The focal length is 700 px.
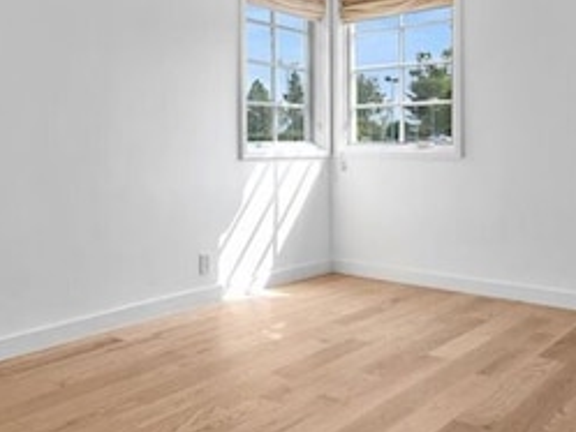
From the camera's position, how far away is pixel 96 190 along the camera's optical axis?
3670mm

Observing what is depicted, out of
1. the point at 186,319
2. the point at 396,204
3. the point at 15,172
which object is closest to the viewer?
the point at 15,172

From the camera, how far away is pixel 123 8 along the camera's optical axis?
371cm

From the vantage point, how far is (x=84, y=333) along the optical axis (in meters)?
3.66

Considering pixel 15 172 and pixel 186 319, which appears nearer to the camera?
pixel 15 172

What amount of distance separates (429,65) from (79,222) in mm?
2673

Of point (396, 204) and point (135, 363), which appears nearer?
point (135, 363)

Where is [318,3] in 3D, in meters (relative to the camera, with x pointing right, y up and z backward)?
(0.22, 1.60, -5.12)

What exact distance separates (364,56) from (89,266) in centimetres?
269

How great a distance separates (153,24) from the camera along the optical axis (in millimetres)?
3899

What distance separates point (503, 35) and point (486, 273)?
1.54 metres

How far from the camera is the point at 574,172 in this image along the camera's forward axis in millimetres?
4299

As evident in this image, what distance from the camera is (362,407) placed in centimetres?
280

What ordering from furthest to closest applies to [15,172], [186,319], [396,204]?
[396,204], [186,319], [15,172]

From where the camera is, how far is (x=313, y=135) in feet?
17.5

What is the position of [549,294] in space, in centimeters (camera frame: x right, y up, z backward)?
(157, -45, -443)

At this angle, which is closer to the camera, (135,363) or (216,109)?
(135,363)

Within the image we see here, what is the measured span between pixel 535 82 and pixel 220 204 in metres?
2.11

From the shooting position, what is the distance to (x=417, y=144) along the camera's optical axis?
5009 mm

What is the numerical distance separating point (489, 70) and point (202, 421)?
302 centimetres

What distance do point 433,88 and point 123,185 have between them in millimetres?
2318

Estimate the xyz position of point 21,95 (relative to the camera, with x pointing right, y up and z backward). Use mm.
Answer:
(-1280, 582, -3262)

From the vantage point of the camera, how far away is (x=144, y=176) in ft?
12.9
